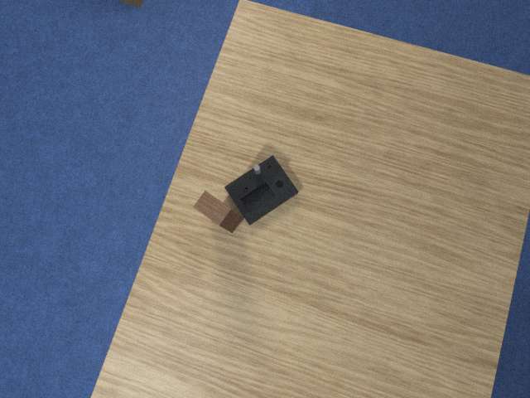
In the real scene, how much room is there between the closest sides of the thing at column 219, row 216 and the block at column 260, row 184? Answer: 8 millimetres
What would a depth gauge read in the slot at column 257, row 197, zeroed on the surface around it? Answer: 17 millimetres
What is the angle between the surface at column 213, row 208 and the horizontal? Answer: 0 deg
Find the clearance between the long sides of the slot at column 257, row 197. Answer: 35 millimetres
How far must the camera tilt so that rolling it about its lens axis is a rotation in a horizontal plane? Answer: 10 deg
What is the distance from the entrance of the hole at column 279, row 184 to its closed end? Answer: 12 millimetres
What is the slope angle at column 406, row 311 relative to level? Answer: 0 deg
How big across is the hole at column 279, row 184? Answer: 16 millimetres
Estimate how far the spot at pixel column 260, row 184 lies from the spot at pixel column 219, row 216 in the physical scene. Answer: 186 millimetres
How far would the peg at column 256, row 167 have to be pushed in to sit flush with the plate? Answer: 31 millimetres
